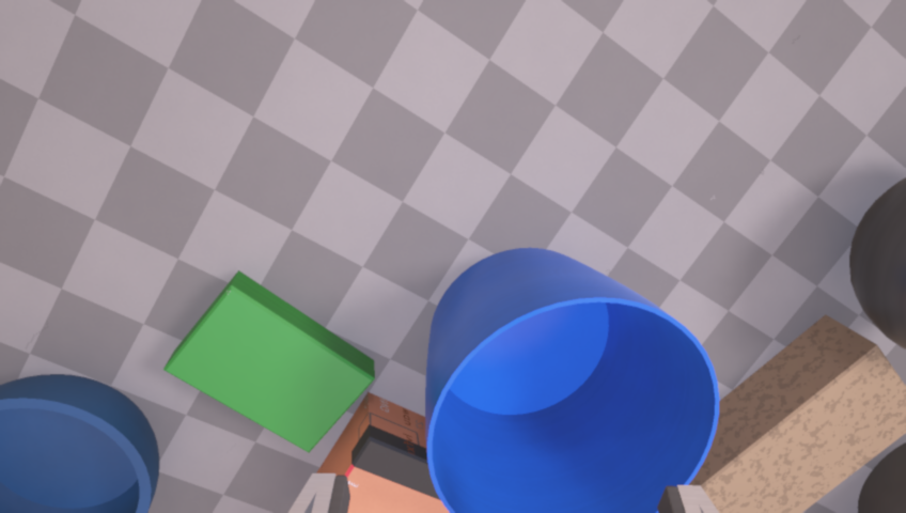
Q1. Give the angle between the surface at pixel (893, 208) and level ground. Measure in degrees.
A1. approx. 77°

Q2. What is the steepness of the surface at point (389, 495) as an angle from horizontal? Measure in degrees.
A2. approx. 0°

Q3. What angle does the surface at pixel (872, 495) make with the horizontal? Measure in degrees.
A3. approx. 77°

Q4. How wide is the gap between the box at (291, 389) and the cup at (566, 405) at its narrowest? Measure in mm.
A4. approx. 17 mm

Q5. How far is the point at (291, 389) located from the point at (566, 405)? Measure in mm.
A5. approx. 95 mm

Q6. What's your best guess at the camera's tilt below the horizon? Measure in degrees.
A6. approx. 68°

